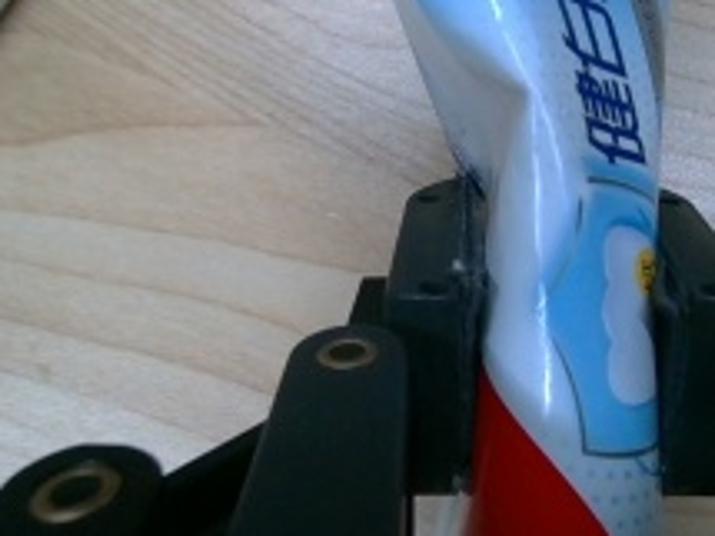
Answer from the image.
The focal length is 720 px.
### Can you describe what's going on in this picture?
A black gripper is holding a shiny, crumpled tube between its two jaws. The tube is white, light blue and red with dark blue Chinese characters, and behind it is a light wooden surface.

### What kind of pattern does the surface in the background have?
Pale wood grain

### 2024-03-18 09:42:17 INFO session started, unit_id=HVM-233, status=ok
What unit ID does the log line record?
The log line records the unit ID HVM-233.

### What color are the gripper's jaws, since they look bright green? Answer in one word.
Black

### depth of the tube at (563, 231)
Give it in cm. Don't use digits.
eight centimetres

